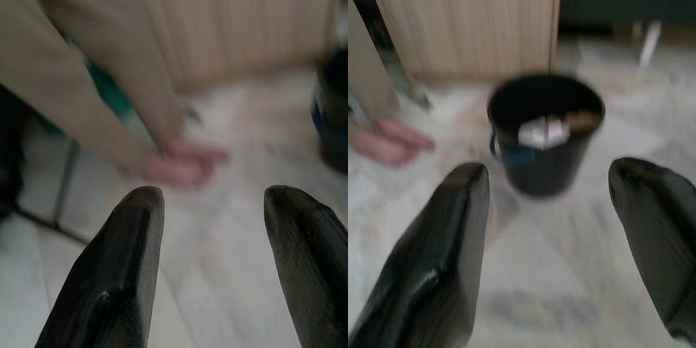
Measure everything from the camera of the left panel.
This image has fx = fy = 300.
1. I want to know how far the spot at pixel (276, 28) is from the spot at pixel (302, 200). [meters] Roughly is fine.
0.98 m
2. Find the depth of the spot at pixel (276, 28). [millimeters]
898 mm
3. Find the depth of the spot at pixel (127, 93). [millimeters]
736 mm
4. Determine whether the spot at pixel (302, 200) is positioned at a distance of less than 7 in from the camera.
yep
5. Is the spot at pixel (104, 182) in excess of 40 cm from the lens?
yep
